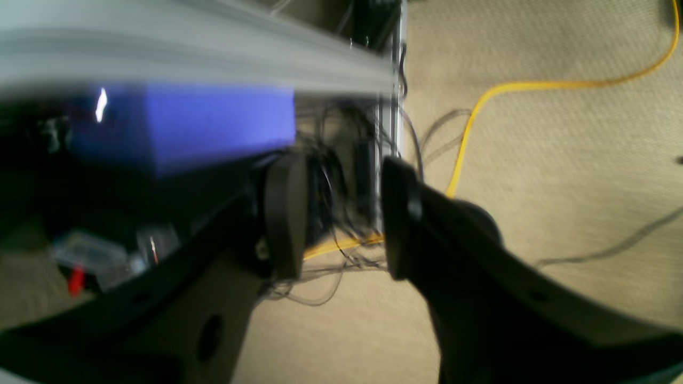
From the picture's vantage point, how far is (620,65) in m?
0.567

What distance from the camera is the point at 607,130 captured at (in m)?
0.605

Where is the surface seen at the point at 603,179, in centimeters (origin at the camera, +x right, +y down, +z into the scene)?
(57.1, -2.8, 63.2)

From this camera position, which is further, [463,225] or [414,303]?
[414,303]

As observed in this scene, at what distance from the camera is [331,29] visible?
73.7 centimetres

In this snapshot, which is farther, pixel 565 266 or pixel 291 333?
pixel 291 333

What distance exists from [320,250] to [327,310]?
0.245m

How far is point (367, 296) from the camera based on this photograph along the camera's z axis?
96.7cm

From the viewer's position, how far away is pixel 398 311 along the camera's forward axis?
93.9 cm

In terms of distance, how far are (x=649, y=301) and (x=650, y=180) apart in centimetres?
29.4

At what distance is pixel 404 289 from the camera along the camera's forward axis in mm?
906

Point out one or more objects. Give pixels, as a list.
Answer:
- yellow cable (533,86)
- blue box (181,125)

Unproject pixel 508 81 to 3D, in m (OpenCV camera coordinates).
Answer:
(0.369, -0.246, 0.644)

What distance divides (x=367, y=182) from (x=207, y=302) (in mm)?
759

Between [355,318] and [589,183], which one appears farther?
[355,318]

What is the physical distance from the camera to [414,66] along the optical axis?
2.314 ft

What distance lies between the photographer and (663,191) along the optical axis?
1.963 ft

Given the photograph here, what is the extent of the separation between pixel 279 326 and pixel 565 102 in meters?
1.173
